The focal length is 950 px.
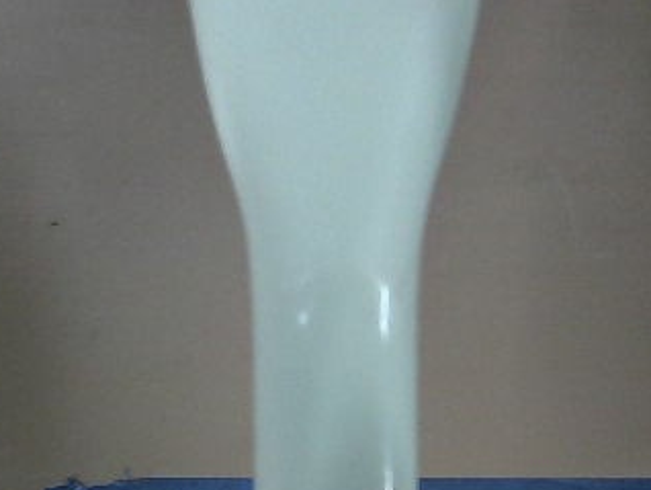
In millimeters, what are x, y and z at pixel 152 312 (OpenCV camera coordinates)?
(-73, 28, 395)

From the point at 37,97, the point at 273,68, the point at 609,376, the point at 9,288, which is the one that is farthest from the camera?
the point at 609,376

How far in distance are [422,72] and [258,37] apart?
2.2cm

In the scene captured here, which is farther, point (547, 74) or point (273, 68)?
point (547, 74)

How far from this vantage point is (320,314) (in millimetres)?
130

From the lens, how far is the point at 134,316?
1.296 feet

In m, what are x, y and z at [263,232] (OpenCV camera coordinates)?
(-0.009, -0.002, 0.133)

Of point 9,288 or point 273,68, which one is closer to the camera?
point 273,68

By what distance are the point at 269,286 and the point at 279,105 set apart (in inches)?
1.00

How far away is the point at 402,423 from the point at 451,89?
0.153 feet

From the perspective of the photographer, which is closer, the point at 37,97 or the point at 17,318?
the point at 37,97

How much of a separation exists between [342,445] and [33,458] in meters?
0.325

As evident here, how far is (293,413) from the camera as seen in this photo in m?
0.132

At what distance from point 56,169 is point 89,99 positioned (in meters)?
0.031

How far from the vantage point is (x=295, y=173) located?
12.8 centimetres

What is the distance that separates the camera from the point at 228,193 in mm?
377

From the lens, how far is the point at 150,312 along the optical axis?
0.395m

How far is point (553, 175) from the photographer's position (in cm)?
38.1

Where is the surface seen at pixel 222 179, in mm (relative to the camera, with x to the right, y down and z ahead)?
(-41, -26, 375)

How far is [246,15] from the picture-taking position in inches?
4.90

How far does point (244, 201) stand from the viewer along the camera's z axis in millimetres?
135

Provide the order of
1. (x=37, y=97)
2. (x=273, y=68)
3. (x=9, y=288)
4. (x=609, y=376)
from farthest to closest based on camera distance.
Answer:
1. (x=609, y=376)
2. (x=9, y=288)
3. (x=37, y=97)
4. (x=273, y=68)

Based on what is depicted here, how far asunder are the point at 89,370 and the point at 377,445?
294mm
